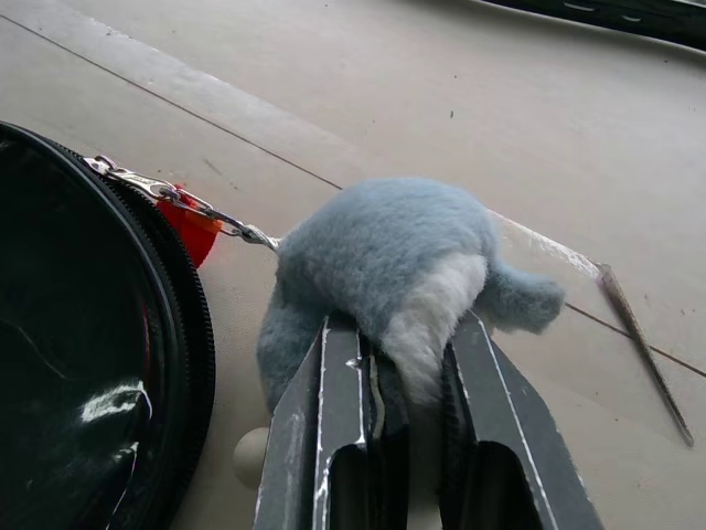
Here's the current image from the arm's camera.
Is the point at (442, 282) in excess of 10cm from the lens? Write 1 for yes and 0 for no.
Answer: 0
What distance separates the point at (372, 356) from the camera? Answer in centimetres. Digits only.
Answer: 7.0
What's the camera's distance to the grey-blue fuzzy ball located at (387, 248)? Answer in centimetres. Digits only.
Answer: 7.7
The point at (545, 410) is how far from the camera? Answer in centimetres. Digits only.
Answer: 6.2
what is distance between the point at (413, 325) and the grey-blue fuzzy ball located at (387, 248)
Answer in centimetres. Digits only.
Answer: 1.5
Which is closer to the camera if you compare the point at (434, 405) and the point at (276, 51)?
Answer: point at (434, 405)
